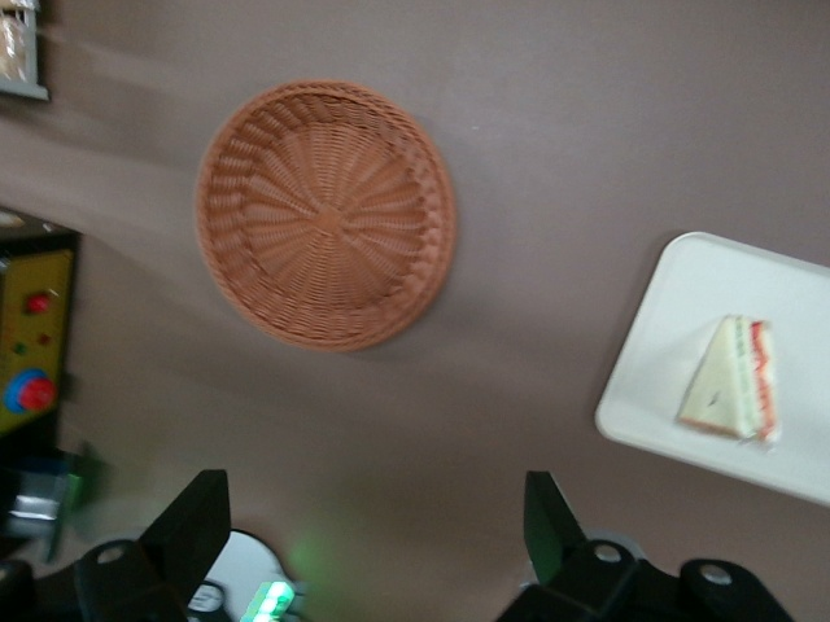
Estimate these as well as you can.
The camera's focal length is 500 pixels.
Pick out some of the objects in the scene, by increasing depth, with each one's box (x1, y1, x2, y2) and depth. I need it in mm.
- white tray: [597, 232, 830, 505], 571 mm
- yellow control box: [0, 209, 79, 457], 580 mm
- sandwich: [678, 315, 781, 443], 587 mm
- round wicker basket: [197, 82, 456, 351], 588 mm

